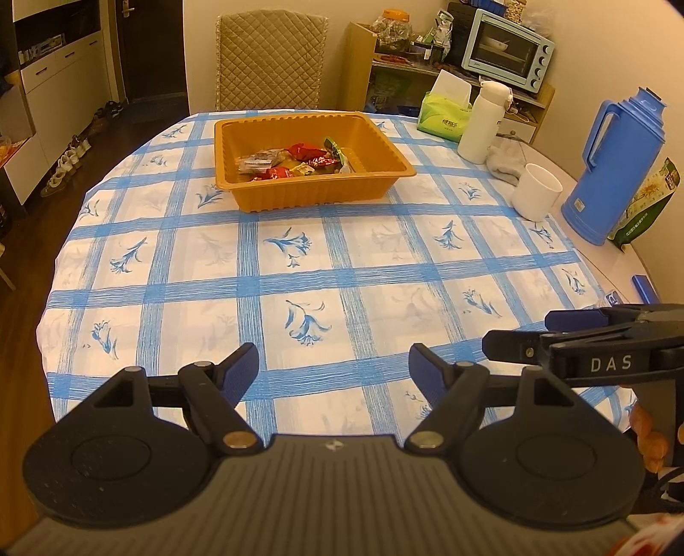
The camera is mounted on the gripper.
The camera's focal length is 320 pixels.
The distance from the camera to the point at (417, 437) is 6.0 cm.
From the viewpoint of this photo, the point at (196, 276) is 35.4 cm away.
The point at (185, 245) appears at a camera distance of 38.3 cm.
The depth of the point at (409, 53) is 104.4 cm.
From the lens, the point at (92, 286) is about 32.1 cm away.
From where the picture was taken, the point at (302, 284) is about 36.7 cm away.
The point at (296, 157) lies at roughly 51.9 cm from the camera.
